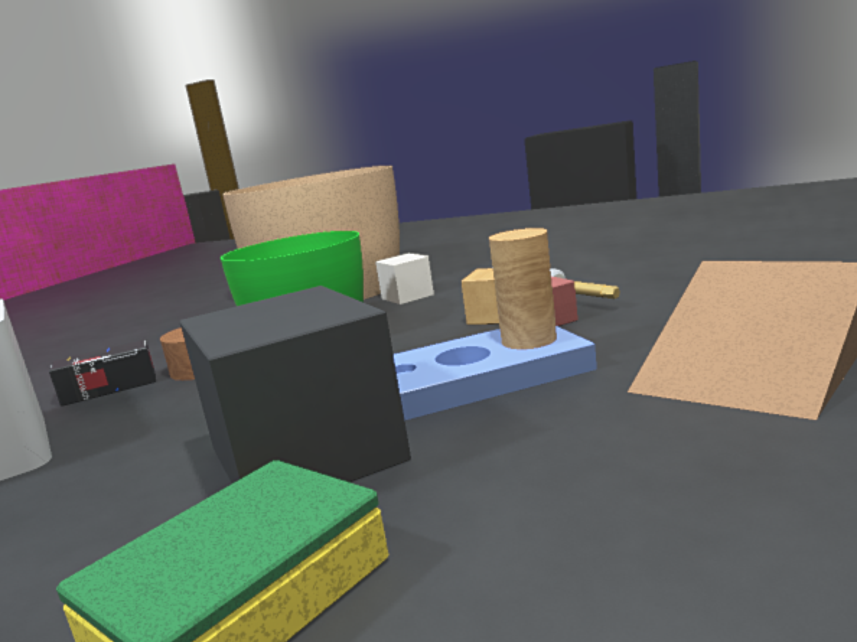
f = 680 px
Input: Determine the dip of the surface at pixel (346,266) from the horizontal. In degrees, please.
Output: ~85°
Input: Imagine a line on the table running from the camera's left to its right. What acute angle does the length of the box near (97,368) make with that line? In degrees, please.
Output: ~23°
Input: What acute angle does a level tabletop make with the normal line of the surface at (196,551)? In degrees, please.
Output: ~90°
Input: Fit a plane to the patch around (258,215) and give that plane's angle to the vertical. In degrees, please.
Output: ~2°
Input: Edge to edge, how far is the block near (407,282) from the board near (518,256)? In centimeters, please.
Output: ~18.3 centimetres
